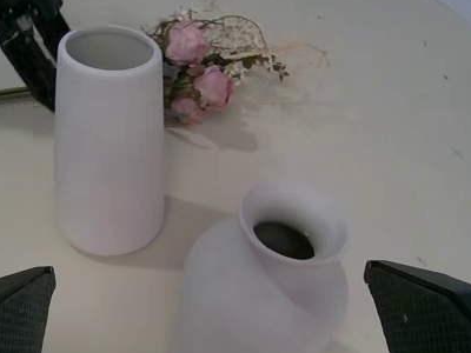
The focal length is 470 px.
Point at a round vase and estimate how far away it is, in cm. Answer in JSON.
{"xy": [263, 311], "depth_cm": 18.4}
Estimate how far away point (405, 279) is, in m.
0.088
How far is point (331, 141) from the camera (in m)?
0.446
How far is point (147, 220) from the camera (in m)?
0.306
